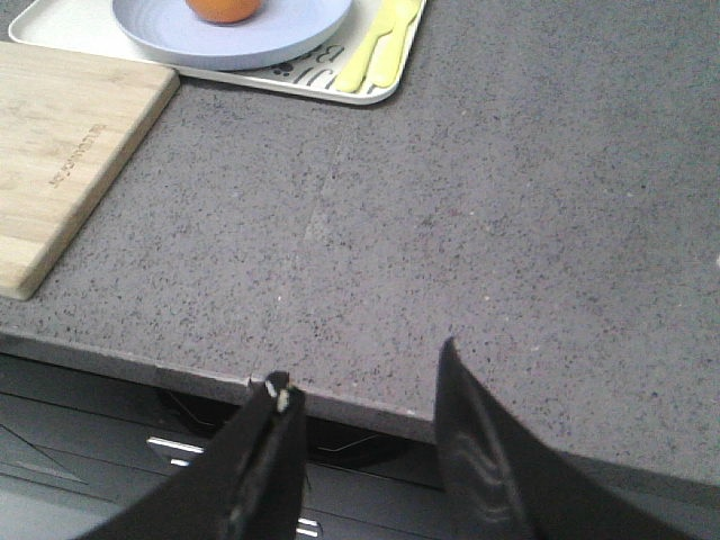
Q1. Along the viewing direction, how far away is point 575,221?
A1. 0.399 m

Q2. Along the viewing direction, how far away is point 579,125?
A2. 0.461 m

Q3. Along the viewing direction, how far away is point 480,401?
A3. 0.095 m

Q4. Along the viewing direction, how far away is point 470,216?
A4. 0.402 m

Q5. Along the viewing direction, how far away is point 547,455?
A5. 0.080 m

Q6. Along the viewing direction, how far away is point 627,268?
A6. 0.374 m

